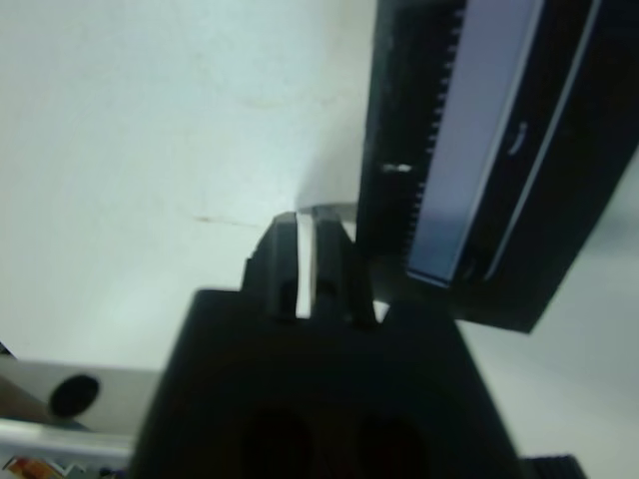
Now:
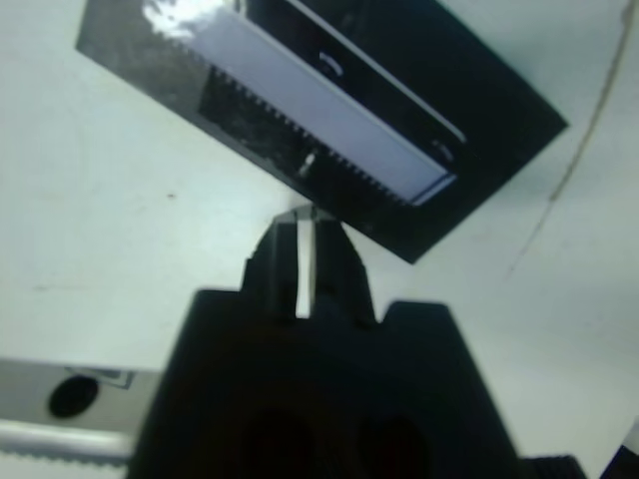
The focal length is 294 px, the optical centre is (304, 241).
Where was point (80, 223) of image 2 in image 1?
[276, 146]
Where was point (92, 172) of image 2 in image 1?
[321, 76]
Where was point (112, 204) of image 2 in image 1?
[328, 125]
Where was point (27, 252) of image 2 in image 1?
[198, 177]
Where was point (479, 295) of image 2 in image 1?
out of view
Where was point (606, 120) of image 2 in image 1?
out of view
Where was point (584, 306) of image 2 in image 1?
out of view
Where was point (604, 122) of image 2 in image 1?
out of view
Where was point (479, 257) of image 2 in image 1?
out of view
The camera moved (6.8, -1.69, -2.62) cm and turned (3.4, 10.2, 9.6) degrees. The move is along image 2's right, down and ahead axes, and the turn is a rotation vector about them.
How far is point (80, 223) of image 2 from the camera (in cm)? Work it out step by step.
In image 1: (276, 146)
Lens distortion: small
Without the rotation = (276, 146) rotated by (-3.4, -10.2, -9.6) degrees = (208, 172)
Disparity in x = 208 - 80 = 128 px
Pixels from centre = 208 - 304 = -96 px
Depth = (focal length * move right - pixels from centre * move ahead) / disparity = (294 * 6.8 - (-96) * (-2.62)) / 128 = (1999.2 - 251.52) / 128 = 1747.68 / 128 = 13.7 cm
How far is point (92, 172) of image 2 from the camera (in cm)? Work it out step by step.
In image 1: (321, 76)
Lens distortion: small
Without the rotation = (321, 76) rotated by (-3.4, -10.2, -9.6) degrees = (243, 100)
Disparity in x = 243 - 92 = 151 px
Pixels from centre = 243 - 304 = -61 px
Depth = (focal length * move right - pixels from centre * move ahead) / disparity = (294 * 6.8 - (-61) * (-2.62)) / 151 = (1999.2 - 159.82) / 151 = 1839.38 / 151 = 12.2 cm
